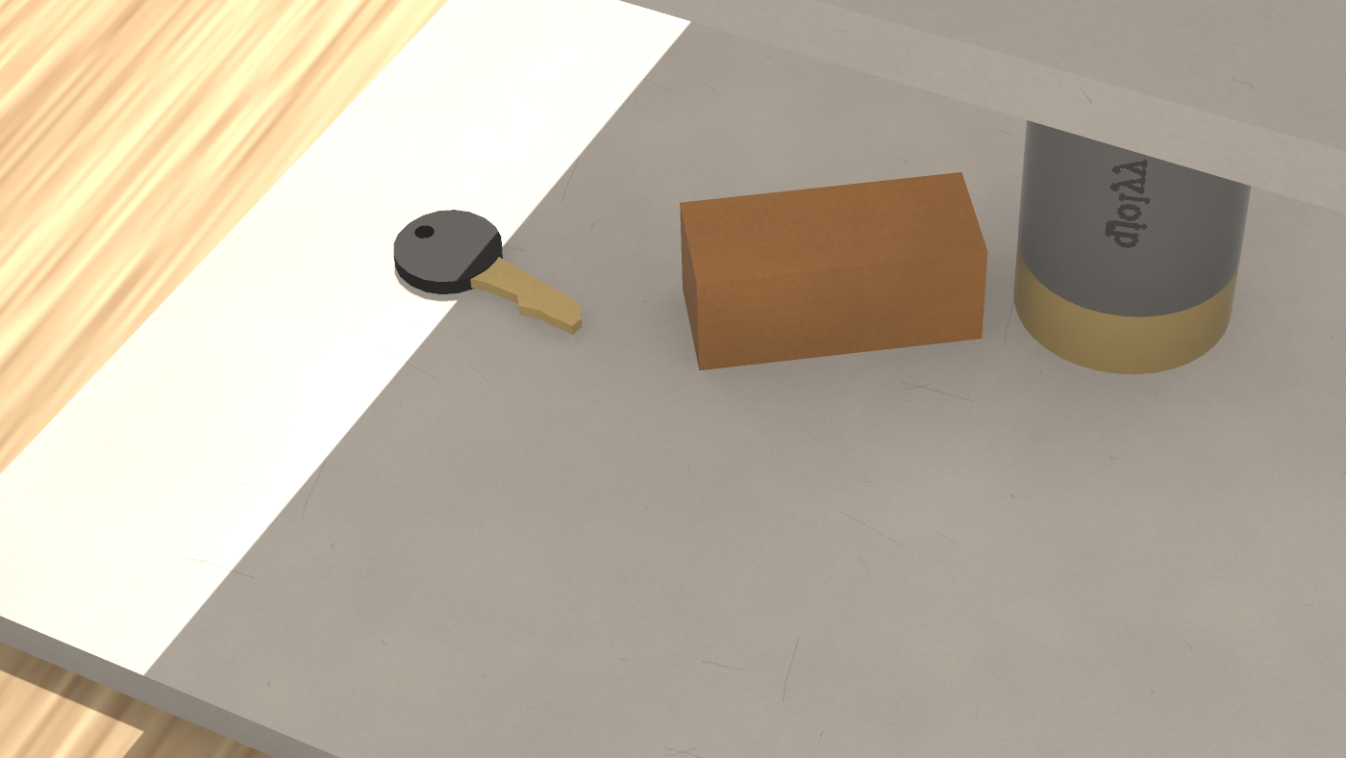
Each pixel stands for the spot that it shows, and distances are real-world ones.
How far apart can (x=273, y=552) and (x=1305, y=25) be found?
0.253 m

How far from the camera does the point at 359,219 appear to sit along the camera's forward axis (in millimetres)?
570

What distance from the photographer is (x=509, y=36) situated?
2.009ft

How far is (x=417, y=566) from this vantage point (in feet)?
1.644

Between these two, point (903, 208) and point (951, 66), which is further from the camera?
point (903, 208)

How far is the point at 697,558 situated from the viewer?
50.1cm

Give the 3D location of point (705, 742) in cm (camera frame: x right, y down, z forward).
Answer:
(0.5, 6.1, 47.1)

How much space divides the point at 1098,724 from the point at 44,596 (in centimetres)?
18.7

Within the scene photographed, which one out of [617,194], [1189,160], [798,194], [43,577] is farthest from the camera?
[617,194]

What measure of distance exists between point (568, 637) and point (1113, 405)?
11.5 cm

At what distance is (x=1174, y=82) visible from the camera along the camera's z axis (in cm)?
29.9

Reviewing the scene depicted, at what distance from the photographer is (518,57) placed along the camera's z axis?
0.607 meters

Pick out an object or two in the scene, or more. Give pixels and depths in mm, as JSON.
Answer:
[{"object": "key", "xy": [475, 264], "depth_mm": 554}]

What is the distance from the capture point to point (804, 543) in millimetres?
502

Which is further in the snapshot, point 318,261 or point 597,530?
point 318,261

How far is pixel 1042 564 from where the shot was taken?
0.497 metres

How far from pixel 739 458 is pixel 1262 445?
0.097 m

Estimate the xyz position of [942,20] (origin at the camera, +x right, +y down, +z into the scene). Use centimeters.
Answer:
(3.0, -3.9, 30.8)
